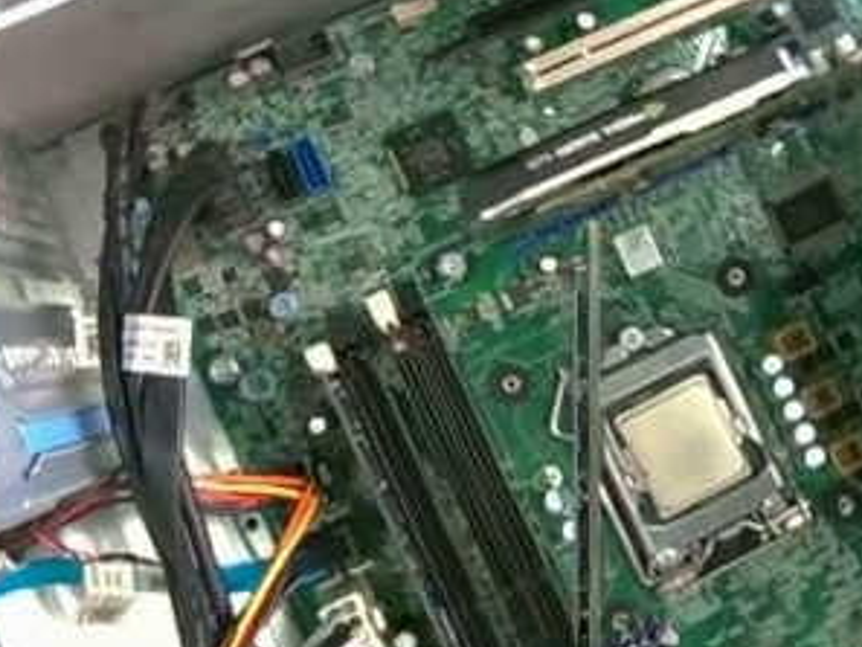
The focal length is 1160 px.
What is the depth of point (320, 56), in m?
0.340
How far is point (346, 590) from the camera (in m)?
0.317
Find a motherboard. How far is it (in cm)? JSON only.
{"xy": [848, 477], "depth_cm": 34.1}
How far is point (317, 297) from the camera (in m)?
0.337
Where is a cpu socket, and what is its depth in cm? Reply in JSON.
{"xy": [700, 494], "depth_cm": 33.3}
